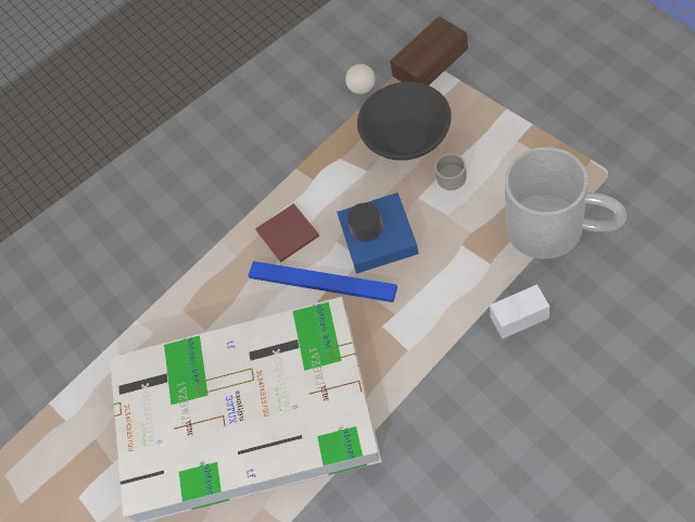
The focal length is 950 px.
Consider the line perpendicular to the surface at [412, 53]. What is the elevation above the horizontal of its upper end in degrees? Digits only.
90
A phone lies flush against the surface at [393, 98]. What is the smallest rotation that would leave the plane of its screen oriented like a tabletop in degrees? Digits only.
54
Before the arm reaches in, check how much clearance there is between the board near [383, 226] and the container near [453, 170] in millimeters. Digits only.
42
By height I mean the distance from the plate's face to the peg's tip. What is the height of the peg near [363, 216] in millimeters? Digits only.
20
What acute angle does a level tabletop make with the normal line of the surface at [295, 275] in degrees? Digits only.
90
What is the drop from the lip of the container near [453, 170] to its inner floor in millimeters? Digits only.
17
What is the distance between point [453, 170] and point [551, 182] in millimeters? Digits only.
100
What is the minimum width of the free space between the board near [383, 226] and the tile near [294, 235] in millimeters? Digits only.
23
